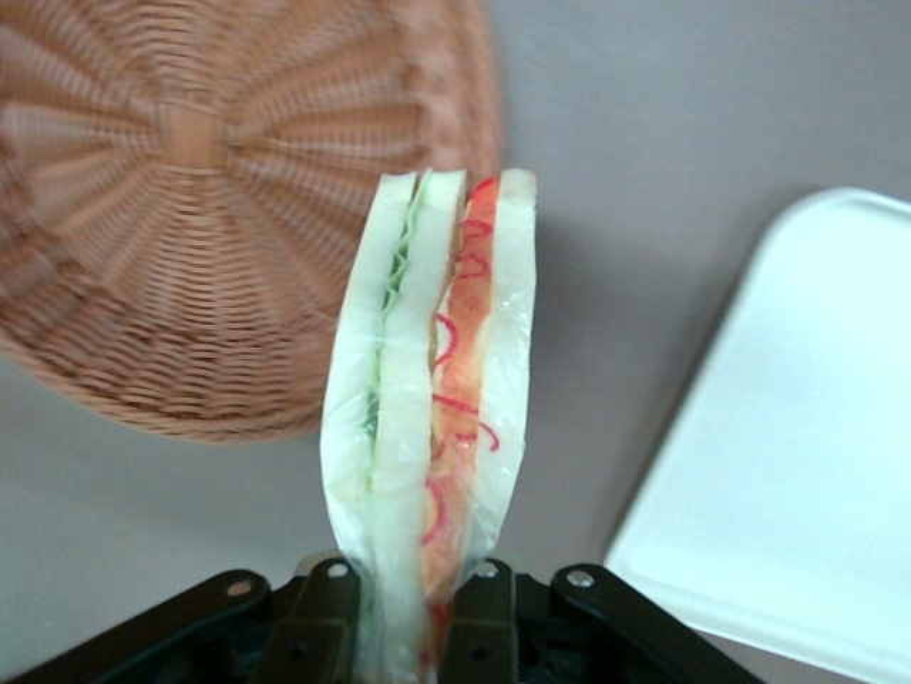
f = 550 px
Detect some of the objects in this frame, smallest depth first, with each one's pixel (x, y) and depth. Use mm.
- brown wicker basket: [187, 187]; 277 mm
- white plastic tray: [773, 513]; 321 mm

